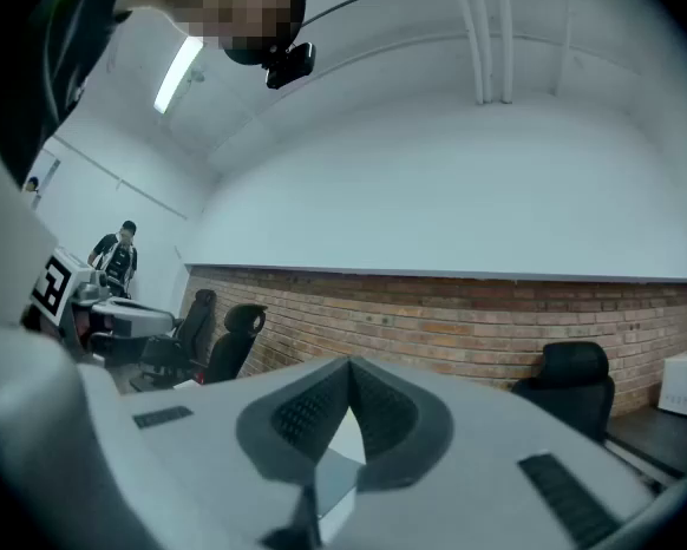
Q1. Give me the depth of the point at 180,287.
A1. About 2296mm

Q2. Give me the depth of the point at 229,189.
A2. About 2213mm

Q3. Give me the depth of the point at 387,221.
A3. About 866mm

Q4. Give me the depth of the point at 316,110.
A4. About 1501mm

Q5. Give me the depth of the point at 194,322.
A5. About 1484mm

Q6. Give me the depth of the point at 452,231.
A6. About 703mm

